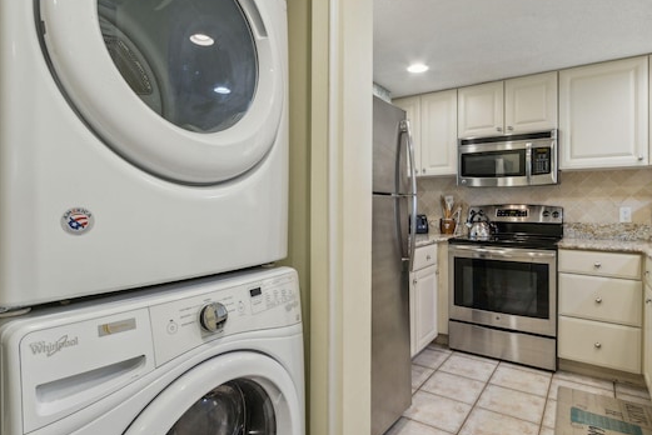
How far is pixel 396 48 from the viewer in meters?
2.37

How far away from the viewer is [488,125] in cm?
292

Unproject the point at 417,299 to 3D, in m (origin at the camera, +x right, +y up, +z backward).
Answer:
(0.67, -0.59, -2.56)

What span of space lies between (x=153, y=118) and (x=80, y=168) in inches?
5.4

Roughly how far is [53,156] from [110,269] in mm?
182

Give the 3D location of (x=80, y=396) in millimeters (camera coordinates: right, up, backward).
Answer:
(-335, -246, -509)

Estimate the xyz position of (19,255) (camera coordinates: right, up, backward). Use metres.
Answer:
(-0.40, -0.05, -0.48)

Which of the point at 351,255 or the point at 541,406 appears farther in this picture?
the point at 541,406

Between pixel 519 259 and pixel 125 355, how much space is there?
2.64 meters

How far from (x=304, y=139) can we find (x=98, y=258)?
0.60 m

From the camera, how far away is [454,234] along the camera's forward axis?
3302 mm

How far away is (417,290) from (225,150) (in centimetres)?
214

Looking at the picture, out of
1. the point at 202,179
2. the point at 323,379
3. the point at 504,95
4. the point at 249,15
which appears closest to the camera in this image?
the point at 202,179

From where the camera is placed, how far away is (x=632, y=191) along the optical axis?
261 centimetres

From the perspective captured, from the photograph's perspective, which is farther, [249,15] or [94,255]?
[249,15]

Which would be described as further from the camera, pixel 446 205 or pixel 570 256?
pixel 446 205

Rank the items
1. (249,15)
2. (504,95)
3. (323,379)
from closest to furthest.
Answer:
(249,15) → (323,379) → (504,95)

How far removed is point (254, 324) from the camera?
75 centimetres

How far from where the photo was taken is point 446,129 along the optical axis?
3151mm

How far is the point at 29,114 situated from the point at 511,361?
3.05 metres

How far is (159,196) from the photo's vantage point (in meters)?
0.62

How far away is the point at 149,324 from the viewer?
592 millimetres

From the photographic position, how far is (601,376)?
2.38m
